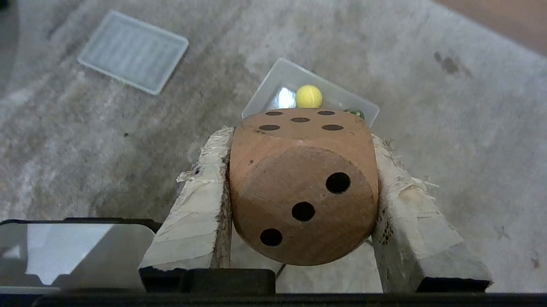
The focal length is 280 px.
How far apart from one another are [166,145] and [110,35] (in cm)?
38.9

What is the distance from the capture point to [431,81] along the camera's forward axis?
2.306ft

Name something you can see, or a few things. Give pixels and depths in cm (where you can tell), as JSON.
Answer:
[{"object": "tan die", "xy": [303, 187]}, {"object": "box", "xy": [277, 79], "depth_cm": 72.4}]

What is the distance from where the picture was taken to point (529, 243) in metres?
0.611

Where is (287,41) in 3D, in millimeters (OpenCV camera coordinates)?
(35, -309, 749)

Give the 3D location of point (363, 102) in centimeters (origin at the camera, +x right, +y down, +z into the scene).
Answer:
(20.0, -11.7, 61.7)

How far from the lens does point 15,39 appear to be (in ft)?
2.638

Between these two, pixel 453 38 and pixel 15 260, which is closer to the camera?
pixel 15 260

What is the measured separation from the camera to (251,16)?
30.55 inches

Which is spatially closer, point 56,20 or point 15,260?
point 15,260

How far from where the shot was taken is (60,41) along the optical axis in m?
0.792

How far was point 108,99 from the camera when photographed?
0.736m

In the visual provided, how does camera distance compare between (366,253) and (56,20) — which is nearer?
(366,253)

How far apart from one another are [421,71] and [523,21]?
0.323 m

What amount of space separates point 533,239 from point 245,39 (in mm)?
850

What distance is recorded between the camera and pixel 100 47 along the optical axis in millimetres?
777

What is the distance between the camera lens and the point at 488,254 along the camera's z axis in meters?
0.606

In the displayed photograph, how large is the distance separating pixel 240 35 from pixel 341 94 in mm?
340
